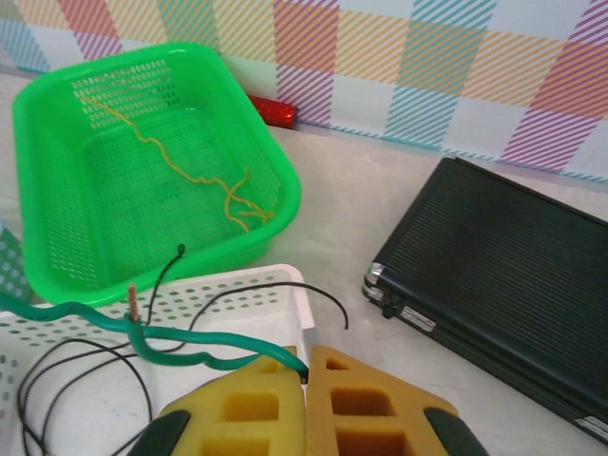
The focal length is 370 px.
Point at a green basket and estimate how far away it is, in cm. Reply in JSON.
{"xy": [286, 203], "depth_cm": 37.2}
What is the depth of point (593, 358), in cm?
31.4
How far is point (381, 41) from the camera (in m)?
0.47
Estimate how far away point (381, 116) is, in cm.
56.2
